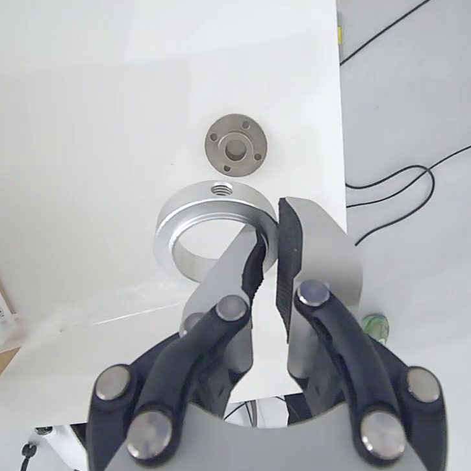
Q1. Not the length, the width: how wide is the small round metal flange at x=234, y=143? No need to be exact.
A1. 5 centimeters.

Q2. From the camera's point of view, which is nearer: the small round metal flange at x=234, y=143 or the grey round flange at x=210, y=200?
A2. The grey round flange.

